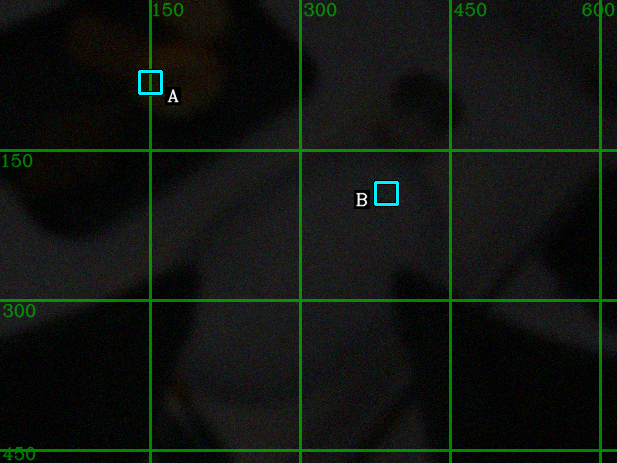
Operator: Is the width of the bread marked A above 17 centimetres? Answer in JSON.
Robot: {"answer": false}
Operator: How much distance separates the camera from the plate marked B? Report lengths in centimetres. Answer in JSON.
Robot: {"answer_cm": 42.6}
